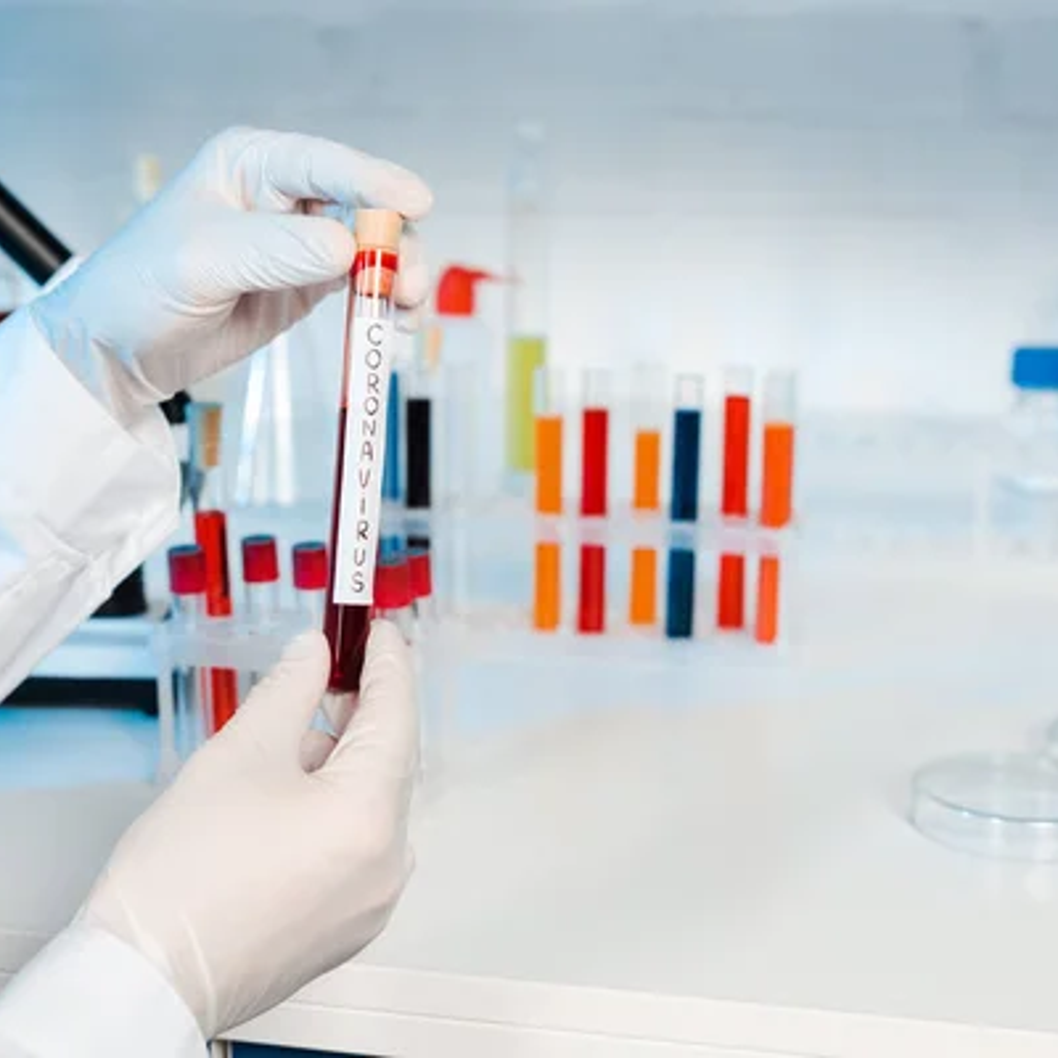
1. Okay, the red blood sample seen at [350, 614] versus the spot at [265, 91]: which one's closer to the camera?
That's the red blood sample seen at [350, 614].
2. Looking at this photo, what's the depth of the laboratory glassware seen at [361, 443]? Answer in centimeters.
Looks like 75.7 centimeters.
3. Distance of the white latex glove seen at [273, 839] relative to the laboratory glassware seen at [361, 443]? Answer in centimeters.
Around 12.9 centimeters, point to point.
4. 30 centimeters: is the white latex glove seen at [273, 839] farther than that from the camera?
yes
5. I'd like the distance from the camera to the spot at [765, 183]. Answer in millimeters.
Somewhere near 1287 millimeters.
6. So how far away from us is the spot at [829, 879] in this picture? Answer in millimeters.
The spot at [829, 879] sits about 799 millimeters away.
